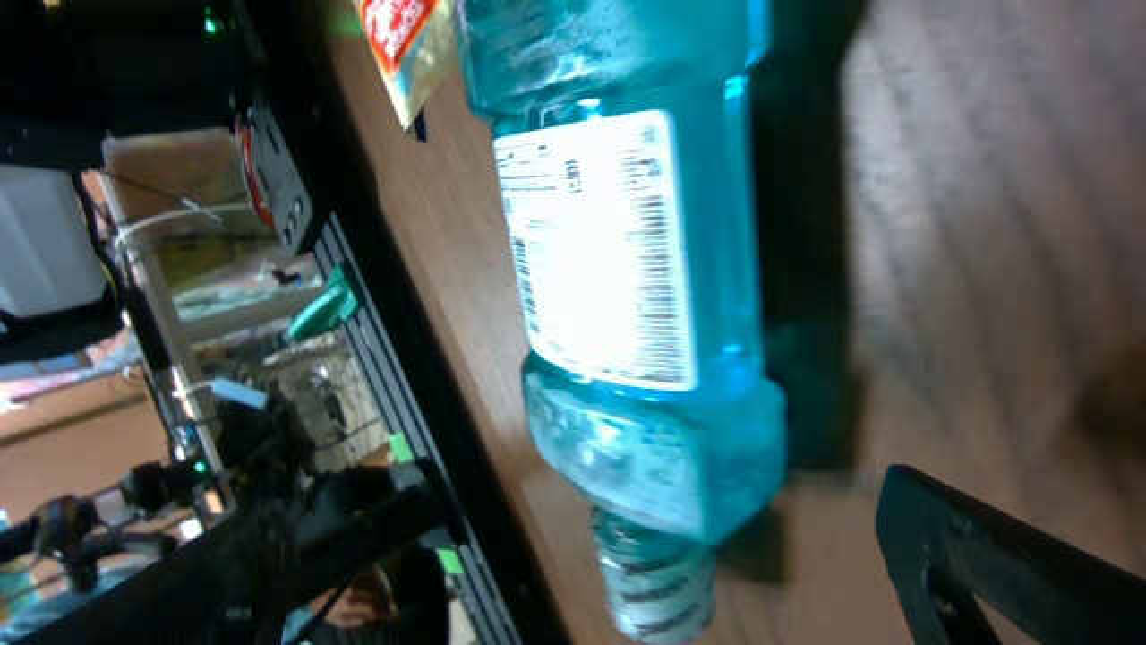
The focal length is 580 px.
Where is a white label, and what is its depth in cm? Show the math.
Location: (586, 172)
Edges: (581, 122), (609, 380)
Size in the image = sqrt((609 - 581)**2 + (380 - 122)**2) = 260 px
Actual size ~ 5.5 cm
Distance = focal length * actual size / size in the image = 580 * 5.5 / 260 = 12.3 cm
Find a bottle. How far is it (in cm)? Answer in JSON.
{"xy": [606, 79], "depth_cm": 10.6}
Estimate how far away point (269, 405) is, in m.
1.292
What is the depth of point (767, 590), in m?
0.164
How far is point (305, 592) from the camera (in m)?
0.248
